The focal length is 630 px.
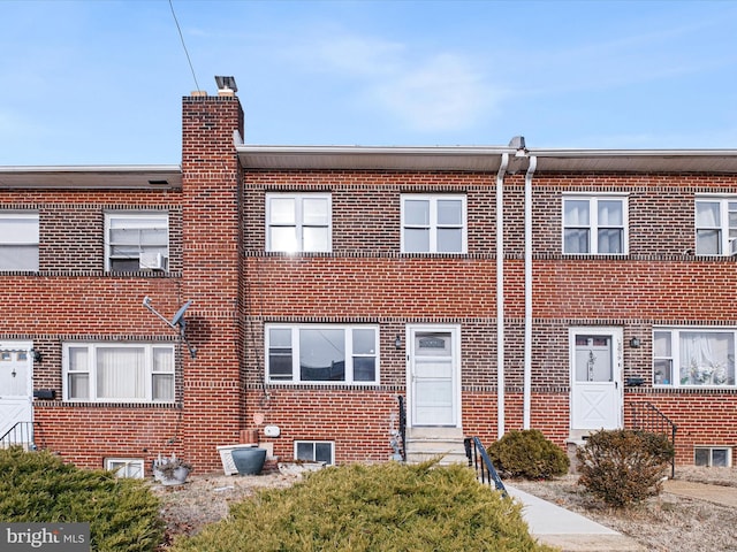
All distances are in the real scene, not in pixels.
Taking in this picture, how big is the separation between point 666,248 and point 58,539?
11489 millimetres

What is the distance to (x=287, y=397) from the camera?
12.3m

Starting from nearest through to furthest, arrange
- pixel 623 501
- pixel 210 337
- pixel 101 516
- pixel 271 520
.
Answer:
pixel 271 520 < pixel 101 516 < pixel 623 501 < pixel 210 337

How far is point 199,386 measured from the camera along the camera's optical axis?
11891 mm

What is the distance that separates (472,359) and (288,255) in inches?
163

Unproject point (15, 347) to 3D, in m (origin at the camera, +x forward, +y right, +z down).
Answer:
(12.55, -6.99, 1.43)

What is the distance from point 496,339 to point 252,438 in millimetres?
5022

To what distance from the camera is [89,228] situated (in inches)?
501

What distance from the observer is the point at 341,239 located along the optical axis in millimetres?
12523

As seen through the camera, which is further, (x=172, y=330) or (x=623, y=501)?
(x=172, y=330)

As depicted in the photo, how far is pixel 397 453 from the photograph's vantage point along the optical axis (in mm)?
11828

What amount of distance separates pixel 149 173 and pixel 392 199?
473 centimetres

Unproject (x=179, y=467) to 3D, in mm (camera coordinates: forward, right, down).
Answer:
(10312, -3084, 3122)

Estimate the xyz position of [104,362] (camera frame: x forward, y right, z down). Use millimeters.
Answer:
(12641, -5274, 1735)

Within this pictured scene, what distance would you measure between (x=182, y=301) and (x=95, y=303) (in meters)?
1.75

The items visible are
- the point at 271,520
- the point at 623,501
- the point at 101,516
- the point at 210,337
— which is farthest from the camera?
the point at 210,337

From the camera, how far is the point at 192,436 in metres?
11.8

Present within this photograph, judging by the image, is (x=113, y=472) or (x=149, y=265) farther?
(x=149, y=265)

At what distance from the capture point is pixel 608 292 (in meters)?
12.4

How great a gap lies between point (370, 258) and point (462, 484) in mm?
8147

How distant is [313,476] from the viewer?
16.7ft

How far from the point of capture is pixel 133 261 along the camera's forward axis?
12.8 meters
